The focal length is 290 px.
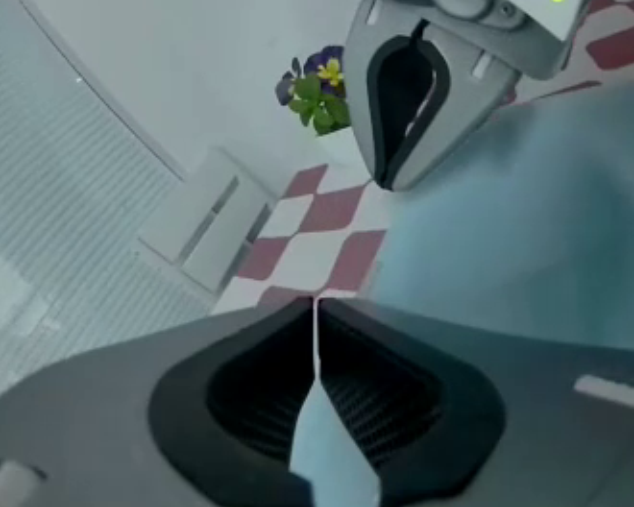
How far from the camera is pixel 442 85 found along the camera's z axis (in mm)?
115

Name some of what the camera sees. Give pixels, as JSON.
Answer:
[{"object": "folder", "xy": [606, 229]}]

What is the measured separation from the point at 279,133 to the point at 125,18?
0.587m

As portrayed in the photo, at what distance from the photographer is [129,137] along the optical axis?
2.044 feet

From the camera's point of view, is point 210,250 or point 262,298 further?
point 210,250

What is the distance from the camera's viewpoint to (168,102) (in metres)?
0.675

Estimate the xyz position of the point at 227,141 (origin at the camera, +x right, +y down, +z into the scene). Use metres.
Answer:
(-0.279, -0.335, 0.819)

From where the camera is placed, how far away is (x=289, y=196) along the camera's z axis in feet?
1.461

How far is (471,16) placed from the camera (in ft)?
0.267

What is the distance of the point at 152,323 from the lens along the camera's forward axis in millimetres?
685

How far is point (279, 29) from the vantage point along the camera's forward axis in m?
0.511

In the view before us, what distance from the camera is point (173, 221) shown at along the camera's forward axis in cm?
68.0

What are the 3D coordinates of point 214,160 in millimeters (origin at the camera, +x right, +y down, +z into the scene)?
(-292, -251, 758)

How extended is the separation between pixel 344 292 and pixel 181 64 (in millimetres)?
808

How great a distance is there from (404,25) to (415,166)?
76 mm

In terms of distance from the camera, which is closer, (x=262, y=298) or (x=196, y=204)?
(x=262, y=298)

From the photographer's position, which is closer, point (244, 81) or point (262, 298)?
point (262, 298)

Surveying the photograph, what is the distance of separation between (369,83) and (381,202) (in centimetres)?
17.1
